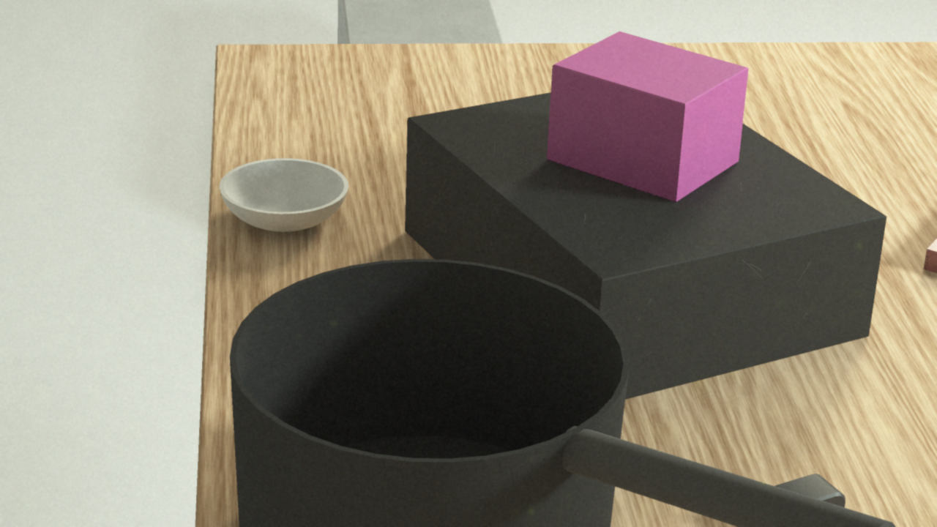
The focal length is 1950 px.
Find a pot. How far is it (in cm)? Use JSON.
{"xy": [456, 397], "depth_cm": 110.0}
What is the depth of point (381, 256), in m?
1.31
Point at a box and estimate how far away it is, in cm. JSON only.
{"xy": [649, 255], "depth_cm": 114.1}
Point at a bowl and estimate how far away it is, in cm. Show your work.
Position in the image: (284, 193)
Edge pixels: (221, 195), (345, 195)
Size in the image = 345 − 221 = 124 px
Actual size ≈ 8.7 cm
Depth = focal length × actual size ÷ size in the image = 1950 × 8.7 ÷ 124 = 136.8 cm
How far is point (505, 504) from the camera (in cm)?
91.1
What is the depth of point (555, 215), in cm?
118.3
